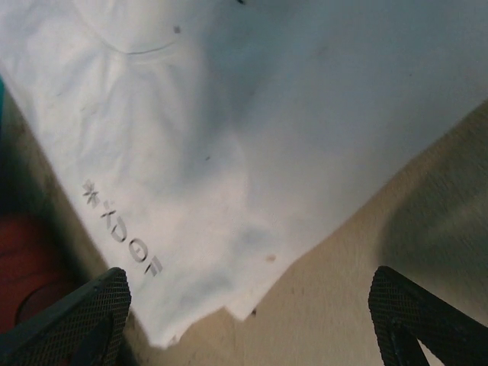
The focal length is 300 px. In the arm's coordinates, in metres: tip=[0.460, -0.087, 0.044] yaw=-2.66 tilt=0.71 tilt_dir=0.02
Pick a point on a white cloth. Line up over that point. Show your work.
White cloth: at (212, 133)
Going straight down, the gripper lands at: (299, 248)
Gap right in the picture ≈ -0.043 m
Gap up in the picture ≈ 0.046 m
Picture right, in the arm's axes = (cos(yaw), sin(yaw)) = (cos(-2.66), sin(-2.66)) = (-0.886, -0.463)
Picture up, in the arm's axes = (-sin(yaw), cos(yaw)) = (0.463, -0.886)
Move = gap right × picture right + gap up × picture up = -0.043 × (-0.886, -0.463) + 0.046 × (0.463, -0.886) = (0.059, -0.021) m
Target = tip + move = (0.460, -0.087) + (0.059, -0.021) = (0.519, -0.108) m
Distance to move = √(0.059² + (-0.021)²) = 0.063 m
Already lined up (within 0.02 m)? 0.063 ≥ 0.02, so no
